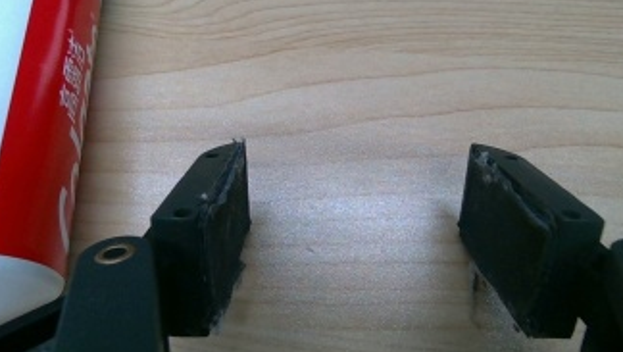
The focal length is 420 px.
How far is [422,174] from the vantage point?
118mm

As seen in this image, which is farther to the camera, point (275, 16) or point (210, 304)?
point (275, 16)

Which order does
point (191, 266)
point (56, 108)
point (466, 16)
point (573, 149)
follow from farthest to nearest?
point (466, 16)
point (573, 149)
point (56, 108)
point (191, 266)

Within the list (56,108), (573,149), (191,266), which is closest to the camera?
(191,266)

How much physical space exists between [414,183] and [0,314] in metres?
0.098

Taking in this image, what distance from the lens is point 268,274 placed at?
105mm

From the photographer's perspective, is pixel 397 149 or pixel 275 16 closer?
pixel 397 149

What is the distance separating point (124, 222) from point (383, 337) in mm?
72

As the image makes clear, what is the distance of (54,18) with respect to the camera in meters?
0.110

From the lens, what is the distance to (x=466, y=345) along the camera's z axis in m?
0.098

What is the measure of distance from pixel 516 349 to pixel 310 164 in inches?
2.70

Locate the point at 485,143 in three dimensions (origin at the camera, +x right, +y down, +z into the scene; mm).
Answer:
(51, -10, 122)

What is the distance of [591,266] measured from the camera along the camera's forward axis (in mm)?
65

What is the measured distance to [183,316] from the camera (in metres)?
0.071

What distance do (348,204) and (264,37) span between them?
0.066 metres

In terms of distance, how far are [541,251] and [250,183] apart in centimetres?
7.4

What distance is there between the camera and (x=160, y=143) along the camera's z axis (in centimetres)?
12.2

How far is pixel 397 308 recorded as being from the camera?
0.334 ft

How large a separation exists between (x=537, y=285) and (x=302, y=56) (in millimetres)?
98

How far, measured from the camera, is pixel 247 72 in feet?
0.439

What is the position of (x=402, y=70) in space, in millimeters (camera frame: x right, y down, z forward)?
(30, -34, 134)

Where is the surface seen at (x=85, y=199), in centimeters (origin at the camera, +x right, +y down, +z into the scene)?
(-6.1, 0.6, 11.5)

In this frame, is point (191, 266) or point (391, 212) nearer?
point (191, 266)
